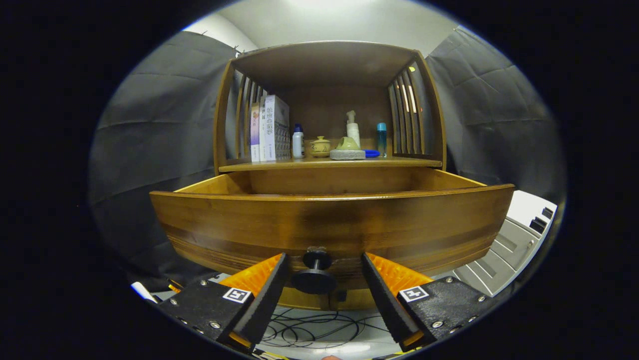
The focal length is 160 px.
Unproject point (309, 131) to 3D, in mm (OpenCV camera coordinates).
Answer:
(-61, -267, 658)

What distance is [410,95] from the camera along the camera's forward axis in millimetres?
385

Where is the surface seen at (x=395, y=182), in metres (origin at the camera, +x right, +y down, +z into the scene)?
(0.200, -0.014, 0.426)

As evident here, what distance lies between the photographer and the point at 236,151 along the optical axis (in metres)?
0.433

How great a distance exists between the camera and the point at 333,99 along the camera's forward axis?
0.619 m

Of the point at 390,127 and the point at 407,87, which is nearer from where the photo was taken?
the point at 407,87

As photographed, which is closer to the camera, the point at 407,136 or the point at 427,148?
the point at 427,148

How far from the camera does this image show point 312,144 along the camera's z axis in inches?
21.43

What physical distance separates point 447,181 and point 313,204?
267 mm

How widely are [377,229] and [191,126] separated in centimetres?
115.9

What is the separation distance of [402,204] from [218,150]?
0.409 metres

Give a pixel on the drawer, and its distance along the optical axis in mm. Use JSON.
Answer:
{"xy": [329, 220], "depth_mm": 135}

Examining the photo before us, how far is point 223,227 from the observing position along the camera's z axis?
145 millimetres

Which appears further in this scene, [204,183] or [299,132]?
[299,132]

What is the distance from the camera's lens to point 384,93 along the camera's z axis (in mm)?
588

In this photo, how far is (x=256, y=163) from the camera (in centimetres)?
37.5

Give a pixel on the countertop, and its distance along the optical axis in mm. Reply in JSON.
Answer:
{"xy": [325, 164], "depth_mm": 314}

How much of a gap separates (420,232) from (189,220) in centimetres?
26.4

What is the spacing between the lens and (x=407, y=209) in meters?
0.129

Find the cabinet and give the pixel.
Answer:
(329, 55)
